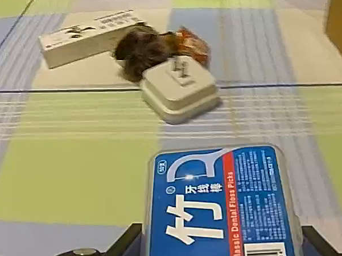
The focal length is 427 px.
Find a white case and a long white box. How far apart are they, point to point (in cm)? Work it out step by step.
White case: pixel (180, 91), depth ≈ 39.8 cm
Long white box: pixel (90, 37), depth ≈ 46.3 cm
Offset in the image plane ≈ 13.3 cm
Depth offset = 46.3 - 39.8 = 6.5 cm
Total distance = √(offset in the image plane² + depth offset²) = √(13.3² + 6.5²) = 14.8 cm
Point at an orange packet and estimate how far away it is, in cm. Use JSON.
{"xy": [192, 43], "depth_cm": 46.2}
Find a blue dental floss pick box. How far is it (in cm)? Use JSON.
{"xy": [223, 236], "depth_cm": 13.5}
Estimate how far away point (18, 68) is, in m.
0.459
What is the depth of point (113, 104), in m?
0.421
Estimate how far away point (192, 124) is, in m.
0.405
